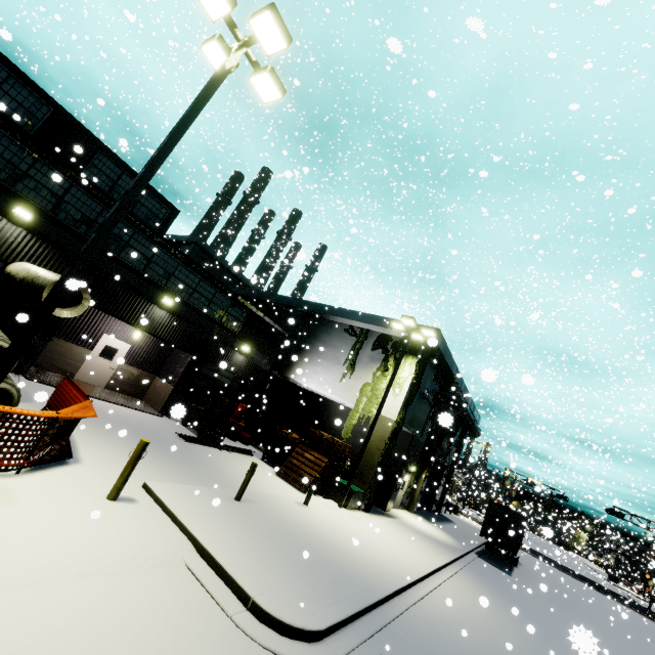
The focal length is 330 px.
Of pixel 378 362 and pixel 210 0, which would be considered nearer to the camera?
pixel 210 0

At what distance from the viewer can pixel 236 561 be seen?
6.70 metres

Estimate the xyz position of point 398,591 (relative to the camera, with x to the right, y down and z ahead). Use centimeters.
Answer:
(203, 751, 933)

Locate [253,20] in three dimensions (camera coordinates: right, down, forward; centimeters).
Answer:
(-149, -616, 658)

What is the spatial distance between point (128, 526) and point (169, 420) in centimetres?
1179

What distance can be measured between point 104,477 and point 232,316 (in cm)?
1280

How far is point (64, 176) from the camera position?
12.5 meters

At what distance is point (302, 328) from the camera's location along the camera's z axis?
2509 cm

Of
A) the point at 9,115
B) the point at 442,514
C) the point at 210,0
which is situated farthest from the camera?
the point at 442,514

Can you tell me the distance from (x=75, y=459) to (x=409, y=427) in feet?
55.0

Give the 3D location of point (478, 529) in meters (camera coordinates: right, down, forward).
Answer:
(16.64, 22.28, 36.09)

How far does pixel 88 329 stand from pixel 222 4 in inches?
580

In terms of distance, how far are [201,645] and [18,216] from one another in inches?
566

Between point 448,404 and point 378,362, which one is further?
point 448,404

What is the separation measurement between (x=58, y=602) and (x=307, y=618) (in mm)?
3914

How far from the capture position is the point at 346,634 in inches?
252

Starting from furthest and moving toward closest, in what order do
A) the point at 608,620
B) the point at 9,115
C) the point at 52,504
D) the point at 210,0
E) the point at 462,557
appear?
the point at 608,620 → the point at 462,557 → the point at 9,115 → the point at 210,0 → the point at 52,504

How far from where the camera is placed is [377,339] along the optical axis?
21438mm

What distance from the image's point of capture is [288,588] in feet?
21.6

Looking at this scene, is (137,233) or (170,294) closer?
(137,233)

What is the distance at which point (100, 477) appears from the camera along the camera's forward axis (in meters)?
7.77

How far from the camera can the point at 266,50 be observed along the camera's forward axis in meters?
7.03

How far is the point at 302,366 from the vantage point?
2341cm
